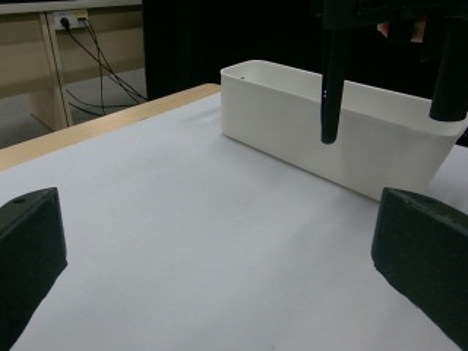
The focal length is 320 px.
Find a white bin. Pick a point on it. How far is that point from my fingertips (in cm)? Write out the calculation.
Where the fingertips would meet: at (220, 196), depth ≈ 11.4 cm
White bin: at (389, 149), depth ≈ 31.8 cm
Ahead = object depth − fingertip depth = 31.8 − 11.4 = 20.4 cm
Right of the fingertips ≈ 18.8 cm
Down from the fingertips ≈ -3.4 cm
Straight-line distance = √(ahead² + right² + down²) = √(20.4² + 18.8² + (-3.4)²) = 27.9 cm
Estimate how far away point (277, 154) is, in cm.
41.9
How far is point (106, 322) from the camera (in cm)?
23.1
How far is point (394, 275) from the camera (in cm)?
8.5
